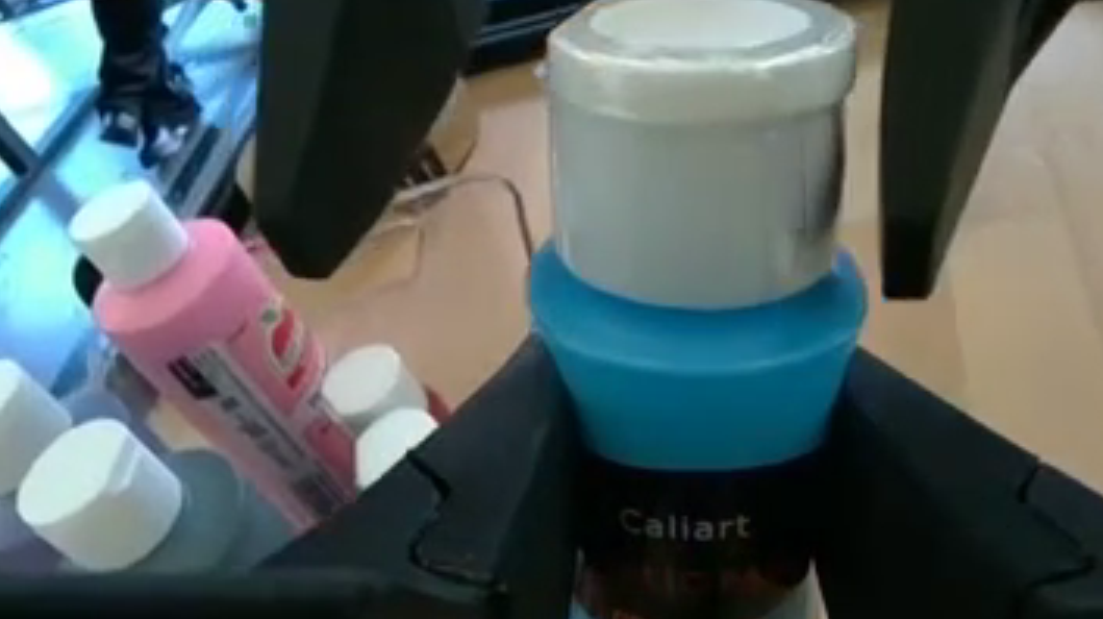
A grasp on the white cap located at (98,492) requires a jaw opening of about 3.2 centimetres.
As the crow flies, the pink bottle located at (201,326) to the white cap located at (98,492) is 9.9 centimetres.
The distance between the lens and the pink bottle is 31.0 centimetres.
